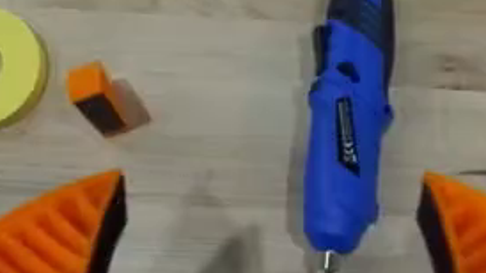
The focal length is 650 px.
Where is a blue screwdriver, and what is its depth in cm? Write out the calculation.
Position in the image: (355, 38)
Opposite edges: (311, 119), (389, 123)
Apparent size = √((389 - 311)² + (123 - 119)²) = 78 px
Actual size ≈ 5.1 cm
Distance from the camera = focal length × actual size / apparent size = 650 × 5.1 / 78 = 42.5 cm
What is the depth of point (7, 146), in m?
0.447
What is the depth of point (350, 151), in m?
0.401
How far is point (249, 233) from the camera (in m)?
0.434
